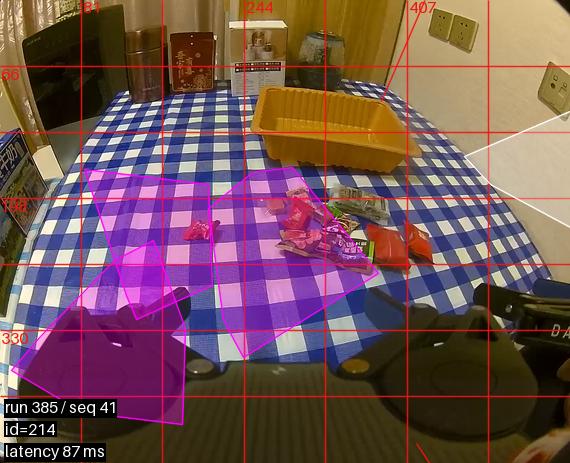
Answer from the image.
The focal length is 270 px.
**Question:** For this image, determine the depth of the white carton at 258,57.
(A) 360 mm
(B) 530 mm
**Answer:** B

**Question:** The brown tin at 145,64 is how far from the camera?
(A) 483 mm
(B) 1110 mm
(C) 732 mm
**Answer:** A

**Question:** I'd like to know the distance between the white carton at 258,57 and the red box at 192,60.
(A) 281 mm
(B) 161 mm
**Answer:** B

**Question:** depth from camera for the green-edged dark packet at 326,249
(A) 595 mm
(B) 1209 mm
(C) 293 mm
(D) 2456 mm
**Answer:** C

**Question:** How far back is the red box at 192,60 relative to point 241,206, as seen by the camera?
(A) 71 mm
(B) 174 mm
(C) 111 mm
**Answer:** B

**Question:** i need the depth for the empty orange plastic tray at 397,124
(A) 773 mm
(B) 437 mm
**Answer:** B

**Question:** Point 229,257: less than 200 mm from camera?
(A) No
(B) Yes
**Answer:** A

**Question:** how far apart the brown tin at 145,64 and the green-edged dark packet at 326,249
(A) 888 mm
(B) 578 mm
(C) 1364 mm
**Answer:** B

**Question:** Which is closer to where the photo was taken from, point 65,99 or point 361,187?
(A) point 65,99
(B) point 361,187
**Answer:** B

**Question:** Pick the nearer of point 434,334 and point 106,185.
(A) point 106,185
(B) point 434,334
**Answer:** B

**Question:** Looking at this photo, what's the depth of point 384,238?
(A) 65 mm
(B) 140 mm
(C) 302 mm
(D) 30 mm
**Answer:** C

